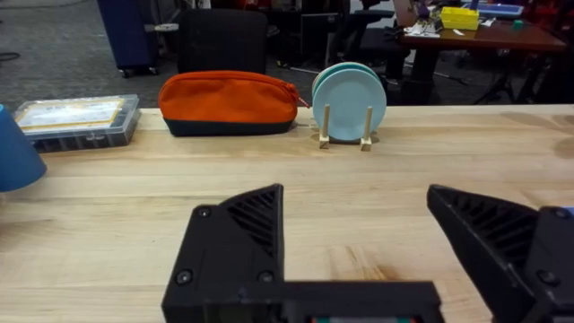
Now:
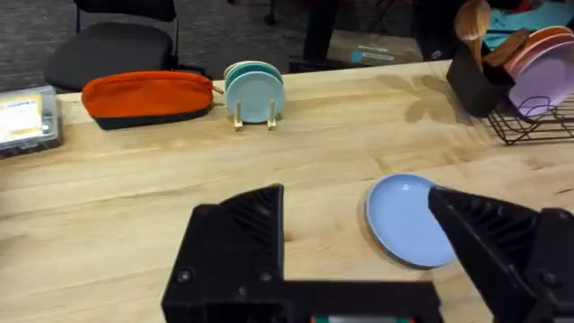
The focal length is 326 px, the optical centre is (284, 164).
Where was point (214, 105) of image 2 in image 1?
[299, 124]
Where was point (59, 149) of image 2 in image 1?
[124, 148]
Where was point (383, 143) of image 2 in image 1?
[529, 175]
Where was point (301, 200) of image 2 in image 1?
[411, 228]
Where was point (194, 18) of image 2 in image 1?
hidden
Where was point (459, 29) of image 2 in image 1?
out of view
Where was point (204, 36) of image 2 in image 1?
hidden
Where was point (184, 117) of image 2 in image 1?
[261, 131]
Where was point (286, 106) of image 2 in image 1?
[383, 130]
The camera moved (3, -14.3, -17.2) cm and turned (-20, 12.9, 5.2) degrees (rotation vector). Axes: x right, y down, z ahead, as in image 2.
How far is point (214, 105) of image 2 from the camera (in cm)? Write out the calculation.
In image 1: (299, 124)
Lens distortion: small
Without the rotation = (299, 124) rotated by (20, -12.9, -5.2) degrees = (212, -2)
Disparity in y = -2 - 105 = -107 px
Pixels from centre = -2 - 164 = -166 px
Depth = (focal length * move down - pixels from centre * move ahead) / disparity = (326 * (-14.3) - (-166) * (-17.2)) / (-107) = (-4661.8 - 2855.2) / (-107) = -7517 / (-107) = 70.3 cm
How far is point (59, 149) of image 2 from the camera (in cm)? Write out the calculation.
In image 1: (124, 148)
Lens distortion: small
Without the rotation = (124, 148) rotated by (20, -12.9, -5.2) degrees = (-7, 36)
Disparity in y = 36 - 149 = -113 px
Pixels from centre = 36 - 164 = -128 px
Depth = (focal length * move down - pixels from centre * move ahead) / disparity = (326 * (-14.3) - (-128) * (-17.2)) / (-113) = (-4661.8 - 2201.6) / (-113) = -6863.4 / (-113) = 60.7 cm
